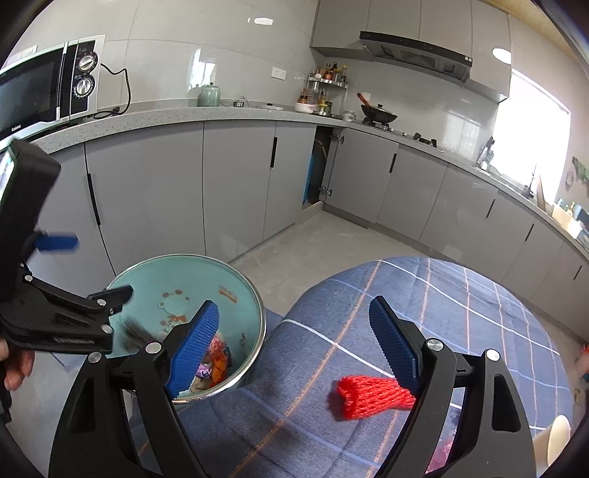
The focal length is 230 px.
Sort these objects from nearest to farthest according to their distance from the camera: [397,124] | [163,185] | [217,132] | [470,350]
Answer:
1. [470,350]
2. [163,185]
3. [217,132]
4. [397,124]

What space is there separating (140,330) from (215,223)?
2.175 feet

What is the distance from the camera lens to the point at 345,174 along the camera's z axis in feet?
5.573

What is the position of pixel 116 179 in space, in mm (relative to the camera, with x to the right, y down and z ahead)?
(-470, -166, 461)

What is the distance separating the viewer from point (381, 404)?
137 mm

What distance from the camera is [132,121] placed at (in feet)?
1.337

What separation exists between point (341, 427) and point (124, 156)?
691 mm

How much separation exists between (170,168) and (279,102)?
143.3 centimetres

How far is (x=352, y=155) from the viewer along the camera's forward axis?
1.600 m

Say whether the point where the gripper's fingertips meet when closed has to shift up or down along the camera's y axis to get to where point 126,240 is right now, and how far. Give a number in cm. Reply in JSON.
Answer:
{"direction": "up", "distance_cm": 3.9}

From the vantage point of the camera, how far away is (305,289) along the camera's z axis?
1.143 metres

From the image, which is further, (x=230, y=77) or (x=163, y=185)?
(x=230, y=77)

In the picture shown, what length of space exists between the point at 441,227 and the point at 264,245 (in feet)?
4.237

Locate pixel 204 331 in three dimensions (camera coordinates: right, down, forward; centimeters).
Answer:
(-3.9, 4.1, 9.3)

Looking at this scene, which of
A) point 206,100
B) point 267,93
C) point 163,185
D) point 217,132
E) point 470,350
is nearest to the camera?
point 470,350

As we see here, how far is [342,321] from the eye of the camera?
0.235 m

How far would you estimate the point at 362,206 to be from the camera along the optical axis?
1734mm

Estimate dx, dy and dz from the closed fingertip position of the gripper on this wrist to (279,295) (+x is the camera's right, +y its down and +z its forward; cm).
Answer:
(-5.9, 22.7, 94.9)

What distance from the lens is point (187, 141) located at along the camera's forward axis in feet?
1.996

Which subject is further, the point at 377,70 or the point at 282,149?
the point at 377,70

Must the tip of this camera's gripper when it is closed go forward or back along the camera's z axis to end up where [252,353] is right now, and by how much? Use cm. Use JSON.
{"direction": "forward", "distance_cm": 7.5}

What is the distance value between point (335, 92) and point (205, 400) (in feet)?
8.058

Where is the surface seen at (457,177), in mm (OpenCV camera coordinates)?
(1148, -443, 1224)

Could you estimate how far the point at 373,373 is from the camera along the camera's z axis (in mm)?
184

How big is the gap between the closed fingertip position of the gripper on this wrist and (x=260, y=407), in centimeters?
9.6

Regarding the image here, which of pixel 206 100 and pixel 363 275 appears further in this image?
pixel 206 100

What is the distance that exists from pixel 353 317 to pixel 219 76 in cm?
149.4
